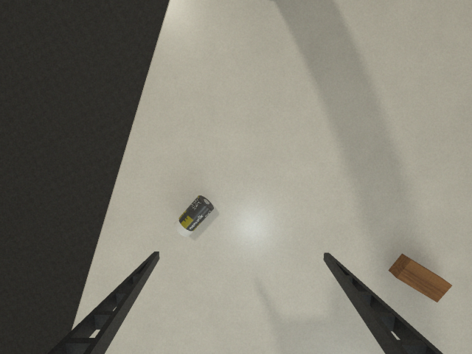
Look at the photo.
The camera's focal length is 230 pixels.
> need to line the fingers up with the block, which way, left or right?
right
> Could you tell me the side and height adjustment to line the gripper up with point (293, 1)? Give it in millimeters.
right by 62, up by 216
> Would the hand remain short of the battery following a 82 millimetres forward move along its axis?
yep
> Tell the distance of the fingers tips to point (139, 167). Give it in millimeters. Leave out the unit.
222
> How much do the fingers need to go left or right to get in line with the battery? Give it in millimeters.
left by 56
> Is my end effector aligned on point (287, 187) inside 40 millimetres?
nope
